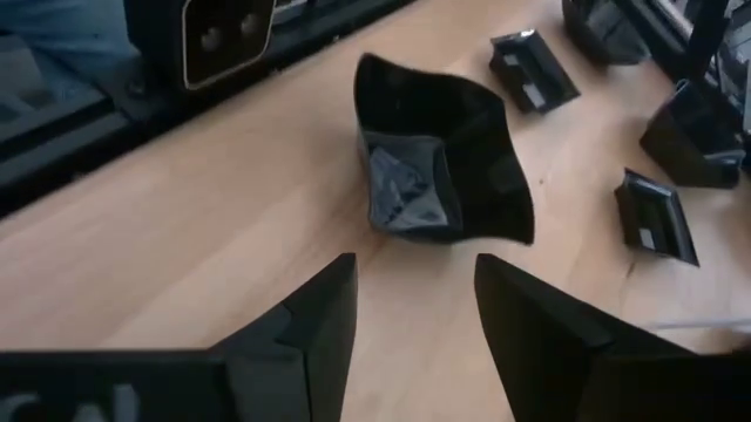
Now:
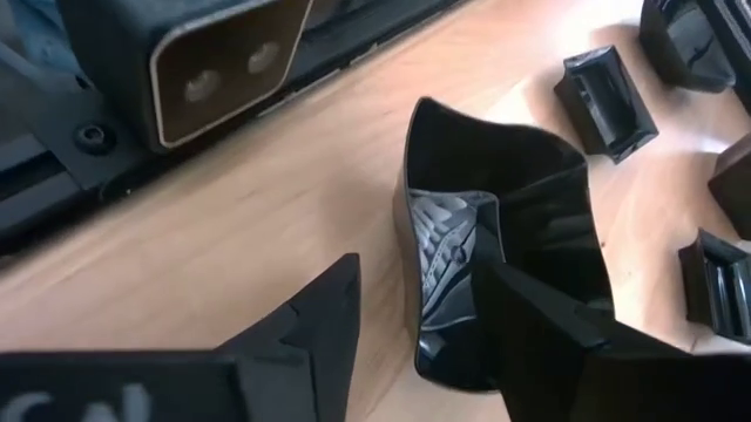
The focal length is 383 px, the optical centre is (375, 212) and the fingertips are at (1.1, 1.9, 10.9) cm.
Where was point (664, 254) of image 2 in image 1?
[600, 195]
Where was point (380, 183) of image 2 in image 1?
[346, 129]
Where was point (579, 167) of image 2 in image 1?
[497, 106]
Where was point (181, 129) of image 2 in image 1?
[199, 74]
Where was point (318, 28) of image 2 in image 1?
[290, 22]
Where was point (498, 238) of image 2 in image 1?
[447, 177]
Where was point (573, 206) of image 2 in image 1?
[501, 146]
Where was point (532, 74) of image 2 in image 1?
[470, 53]
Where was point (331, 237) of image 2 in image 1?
[309, 166]
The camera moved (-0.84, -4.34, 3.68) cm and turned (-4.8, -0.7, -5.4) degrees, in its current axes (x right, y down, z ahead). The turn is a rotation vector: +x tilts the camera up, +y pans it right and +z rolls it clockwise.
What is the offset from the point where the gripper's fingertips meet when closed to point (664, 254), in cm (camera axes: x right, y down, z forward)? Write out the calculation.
Same point in image 1: (600, 195)
Lens distortion: small
Corrected for the turn = (600, 195) rotated by (4.8, 0.7, 5.4) degrees = (610, 184)
Parallax in y = 184 - 254 = -70 px
Pixels from centre = 184 - 212 = -28 px
Depth = (focal length * move down - pixels from centre * move ahead) / parallax = (383 * (-4.34) - (-28) * 3.68) / (-70) = (-1662.22 - (-103.04)) / (-70) = -1559.18 / (-70) = 22.3 cm
Right of the camera ~ 17.1 cm
Down from the camera ~ 2.5 cm
From the fingertips = (right, down, depth) - fingertips = (17.1, 2.5, 22.3) - (1.1, 1.9, 10.9) = (16.0, 0.6, 11.4) cm
Would closing now pinch that exact spot? no
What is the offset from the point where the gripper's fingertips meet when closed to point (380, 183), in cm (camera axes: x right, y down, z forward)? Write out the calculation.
Same point in image 1: (346, 129)
Lens distortion: small
Corrected for the turn = (346, 129) rotated by (4.8, 0.7, 5.4) degrees = (360, 93)
Parallax in y = 93 - 183 = -90 px
Pixels from centre = 93 - 212 = -119 px
Depth = (focal length * move down - pixels from centre * move ahead) / parallax = (383 * (-4.34) - (-119) * 3.68) / (-90) = (-1662.22 - (-437.92)) / (-90) = -1224.3 / (-90) = 13.6 cm
Right of the camera = (x - centre x) * depth / focal length = (380 - 375) * 13.6 / 383 = 0.2 cm
Down from the camera = (y - centre y) * depth / focal length = (183 - 212) * 13.6 / 383 = -1.0 cm
From the fingertips = (right, down, depth) - fingertips = (0.2, -1.0, 13.6) - (1.1, 1.9, 10.9) = (-0.9, -2.9, 2.7) cm
Would closing now pinch that exact spot? no
